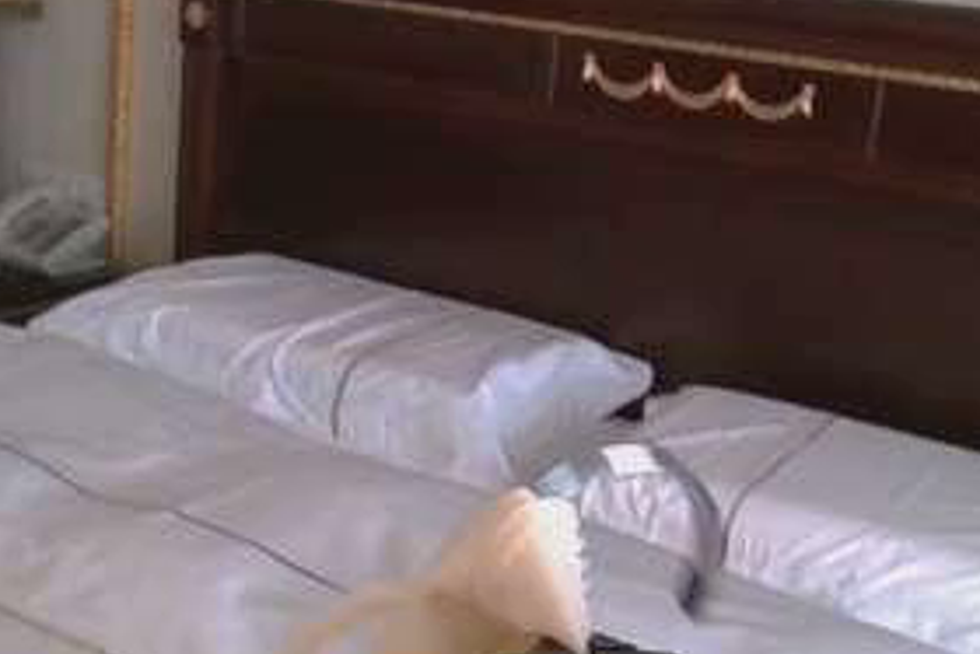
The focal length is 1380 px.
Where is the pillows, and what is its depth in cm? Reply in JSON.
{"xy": [362, 361], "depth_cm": 184.1}
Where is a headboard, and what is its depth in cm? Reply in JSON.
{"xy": [953, 204], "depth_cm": 172.7}
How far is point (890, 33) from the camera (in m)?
1.722
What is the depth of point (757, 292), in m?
1.891
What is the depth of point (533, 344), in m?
1.949
